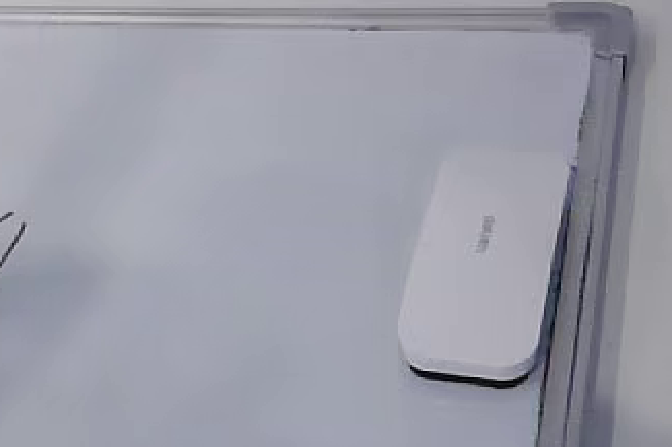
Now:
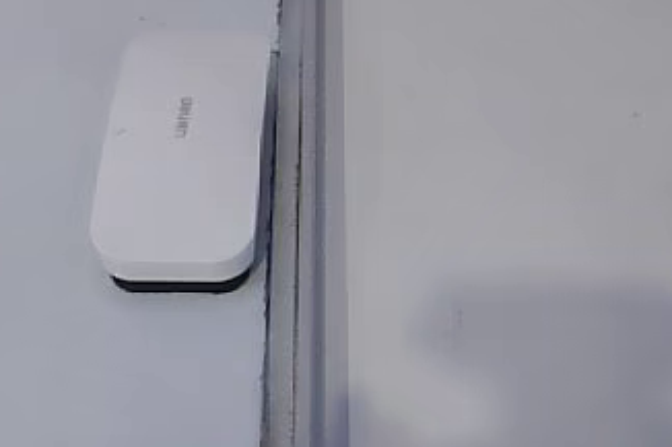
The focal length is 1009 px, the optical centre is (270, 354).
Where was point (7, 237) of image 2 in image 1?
[326, 320]
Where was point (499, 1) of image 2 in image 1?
out of view
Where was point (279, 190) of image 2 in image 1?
[562, 300]
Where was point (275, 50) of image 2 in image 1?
[572, 166]
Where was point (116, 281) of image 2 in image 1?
[414, 370]
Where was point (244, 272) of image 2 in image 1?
[523, 375]
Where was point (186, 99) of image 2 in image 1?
[488, 217]
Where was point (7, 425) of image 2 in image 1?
out of view
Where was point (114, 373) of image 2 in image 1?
out of view
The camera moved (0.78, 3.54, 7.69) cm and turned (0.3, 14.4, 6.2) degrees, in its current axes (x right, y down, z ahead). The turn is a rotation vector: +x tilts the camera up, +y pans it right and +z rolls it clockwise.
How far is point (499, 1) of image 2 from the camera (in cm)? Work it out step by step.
In image 1: out of view, so can't triangulate
Depth by eye ≈ 47.7 cm
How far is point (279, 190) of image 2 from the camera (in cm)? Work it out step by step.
In image 1: (562, 300)
Lens distortion: small
Without the rotation = (562, 300) rotated by (-0.3, -14.4, -6.2) degrees = (294, 291)
Disparity in y = 291 − 190 = 101 px
Pixels from centre = 291 − 354 = -63 px
Depth = (focal length × move down − pixels from centre × move ahead) ÷ disparity = (1009 × 3.54 − (-63) × 7.69) ÷ 101 = (3571.86 − (-484.47)) ÷ 101 = 4056.33 ÷ 101 = 40.2 cm
